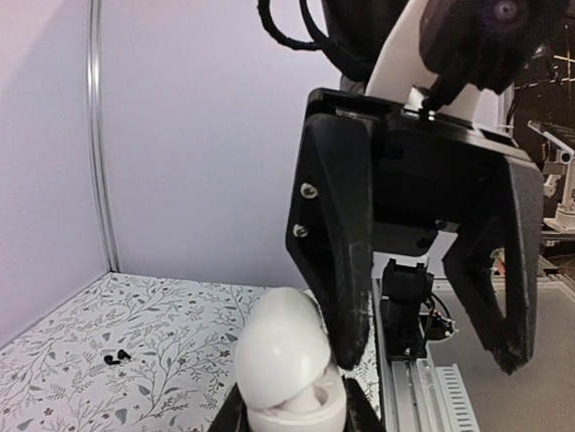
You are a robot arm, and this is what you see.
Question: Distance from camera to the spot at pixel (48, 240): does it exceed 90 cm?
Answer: No.

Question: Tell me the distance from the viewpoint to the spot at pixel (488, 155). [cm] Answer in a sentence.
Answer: The camera sees the spot at pixel (488, 155) at a depth of 11.9 cm.

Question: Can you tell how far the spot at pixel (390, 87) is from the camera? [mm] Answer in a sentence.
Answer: In camera coordinates, the spot at pixel (390, 87) has a depth of 132 mm.

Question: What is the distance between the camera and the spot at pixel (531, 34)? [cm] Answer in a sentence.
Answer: The distance from the camera to the spot at pixel (531, 34) is 7.7 cm.

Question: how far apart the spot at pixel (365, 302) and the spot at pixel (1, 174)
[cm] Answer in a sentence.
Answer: The 3D distance between the spot at pixel (365, 302) and the spot at pixel (1, 174) comes to 76.8 cm.

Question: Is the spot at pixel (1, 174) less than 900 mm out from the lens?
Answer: Yes.

